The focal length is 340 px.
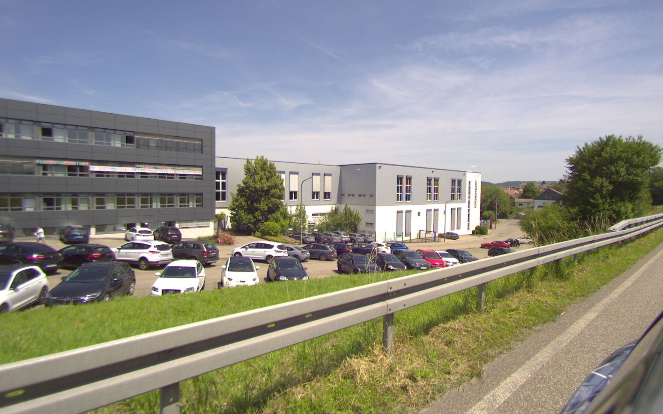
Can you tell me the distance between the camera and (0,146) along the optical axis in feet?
101

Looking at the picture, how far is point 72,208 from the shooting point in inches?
1357

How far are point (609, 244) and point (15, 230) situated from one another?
43722mm

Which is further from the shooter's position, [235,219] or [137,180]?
[235,219]

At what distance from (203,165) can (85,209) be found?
13.2m

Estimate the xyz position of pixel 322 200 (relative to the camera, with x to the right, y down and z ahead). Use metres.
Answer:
(-1.03, -0.53, 68.83)

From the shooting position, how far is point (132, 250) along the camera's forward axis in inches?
848

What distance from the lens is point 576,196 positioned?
1564 inches

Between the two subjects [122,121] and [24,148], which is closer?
[24,148]

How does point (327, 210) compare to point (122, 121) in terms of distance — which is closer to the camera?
point (122, 121)

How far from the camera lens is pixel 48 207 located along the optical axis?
3320cm

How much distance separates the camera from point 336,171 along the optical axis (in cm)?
7134

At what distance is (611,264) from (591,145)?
43.0m

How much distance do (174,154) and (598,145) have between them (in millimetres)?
48810

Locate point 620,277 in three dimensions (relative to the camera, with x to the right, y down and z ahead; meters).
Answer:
(6.00, 1.46, 7.00)

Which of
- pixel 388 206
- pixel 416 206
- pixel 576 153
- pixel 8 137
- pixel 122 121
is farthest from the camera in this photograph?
pixel 416 206

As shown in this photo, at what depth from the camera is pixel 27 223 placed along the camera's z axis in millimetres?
32044

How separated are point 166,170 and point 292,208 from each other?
90.0 feet

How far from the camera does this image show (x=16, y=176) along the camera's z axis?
31446 millimetres

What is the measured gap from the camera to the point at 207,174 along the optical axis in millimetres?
43298

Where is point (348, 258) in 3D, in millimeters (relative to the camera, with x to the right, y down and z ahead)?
(1481, 3738, 23915)

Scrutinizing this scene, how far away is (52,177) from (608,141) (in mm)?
58842

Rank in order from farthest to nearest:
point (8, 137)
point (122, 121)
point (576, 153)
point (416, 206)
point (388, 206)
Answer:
point (416, 206) → point (388, 206) → point (576, 153) → point (122, 121) → point (8, 137)
